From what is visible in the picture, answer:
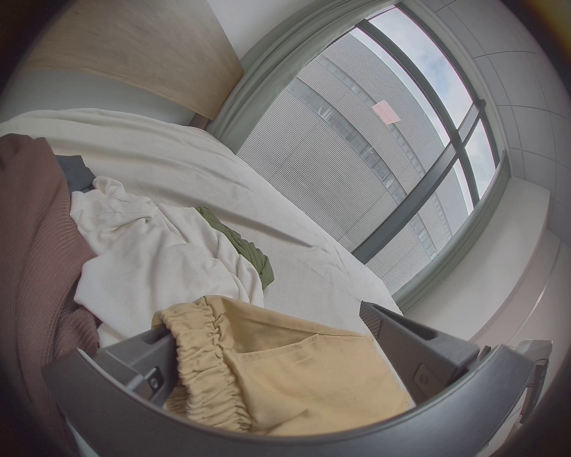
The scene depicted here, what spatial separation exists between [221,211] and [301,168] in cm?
91.7

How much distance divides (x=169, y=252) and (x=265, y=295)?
0.157m

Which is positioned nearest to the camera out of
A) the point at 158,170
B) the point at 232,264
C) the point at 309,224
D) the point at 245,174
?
the point at 232,264

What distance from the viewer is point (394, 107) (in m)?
0.884

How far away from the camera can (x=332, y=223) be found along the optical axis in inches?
49.55

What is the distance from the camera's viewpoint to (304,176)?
3.637 feet

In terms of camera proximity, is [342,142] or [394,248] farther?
[394,248]

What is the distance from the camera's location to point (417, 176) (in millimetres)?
1113

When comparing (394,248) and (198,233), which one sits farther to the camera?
(394,248)

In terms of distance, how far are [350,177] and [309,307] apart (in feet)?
3.645

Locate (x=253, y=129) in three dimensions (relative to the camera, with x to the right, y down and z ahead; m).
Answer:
(-0.223, -0.697, 0.960)

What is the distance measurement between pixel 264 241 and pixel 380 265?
4.637 ft

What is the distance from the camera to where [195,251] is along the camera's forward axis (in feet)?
0.465

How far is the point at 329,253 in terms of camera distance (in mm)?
669

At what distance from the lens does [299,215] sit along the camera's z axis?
86.2 cm

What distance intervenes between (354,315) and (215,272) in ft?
1.324

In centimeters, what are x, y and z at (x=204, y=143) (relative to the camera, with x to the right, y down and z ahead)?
(-37.1, -38.8, 60.3)

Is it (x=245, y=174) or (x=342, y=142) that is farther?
(x=342, y=142)

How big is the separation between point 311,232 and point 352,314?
0.417m

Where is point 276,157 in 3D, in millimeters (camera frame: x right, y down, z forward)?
(-65, -510, 1053)

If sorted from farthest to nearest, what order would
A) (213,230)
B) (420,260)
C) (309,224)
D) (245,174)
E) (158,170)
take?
(420,260), (309,224), (245,174), (158,170), (213,230)

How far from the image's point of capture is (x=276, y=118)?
0.946 m

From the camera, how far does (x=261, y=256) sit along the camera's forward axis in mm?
242
